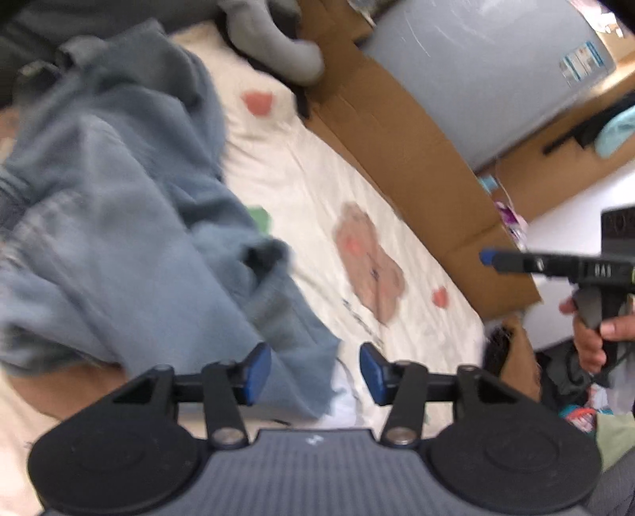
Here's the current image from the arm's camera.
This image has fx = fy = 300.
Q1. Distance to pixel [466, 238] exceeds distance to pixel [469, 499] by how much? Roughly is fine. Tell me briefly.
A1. Just about 64 centimetres.

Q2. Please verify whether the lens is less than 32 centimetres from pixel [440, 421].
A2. no

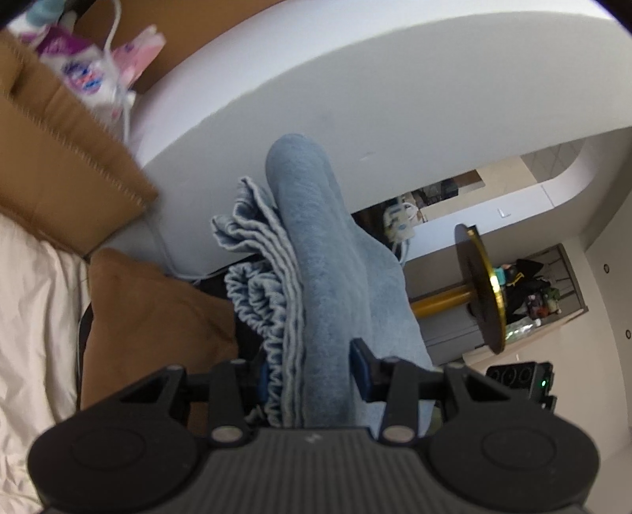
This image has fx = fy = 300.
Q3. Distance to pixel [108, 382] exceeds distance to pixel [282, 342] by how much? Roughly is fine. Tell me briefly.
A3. Just about 9 centimetres.

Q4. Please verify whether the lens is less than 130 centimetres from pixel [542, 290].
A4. no

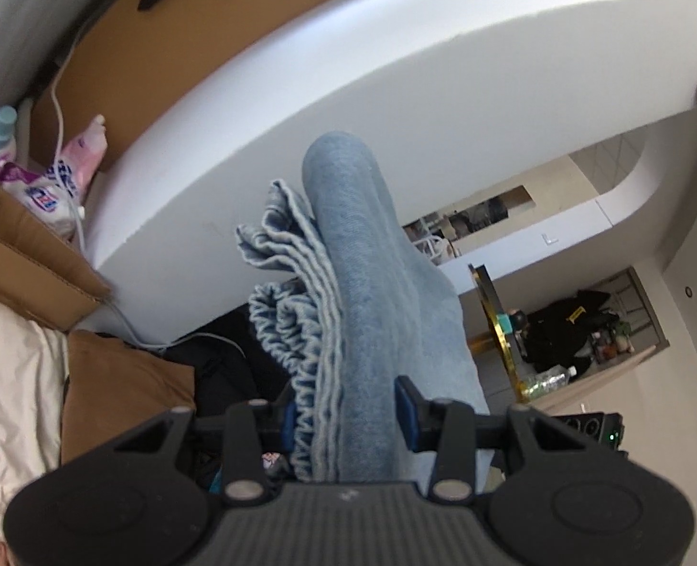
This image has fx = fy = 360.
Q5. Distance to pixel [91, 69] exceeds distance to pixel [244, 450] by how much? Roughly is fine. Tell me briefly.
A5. Just about 37 centimetres.

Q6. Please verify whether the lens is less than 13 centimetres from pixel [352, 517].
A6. yes

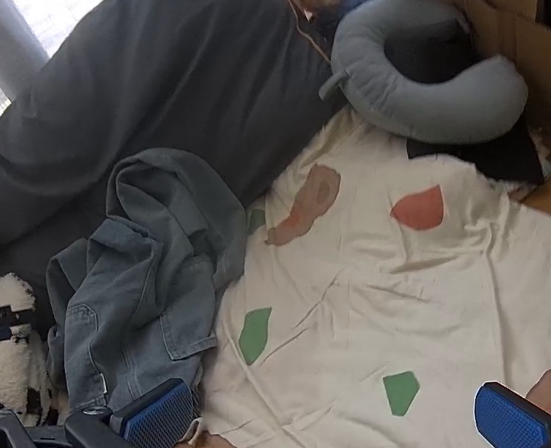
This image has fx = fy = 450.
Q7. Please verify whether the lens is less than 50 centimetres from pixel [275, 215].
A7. no

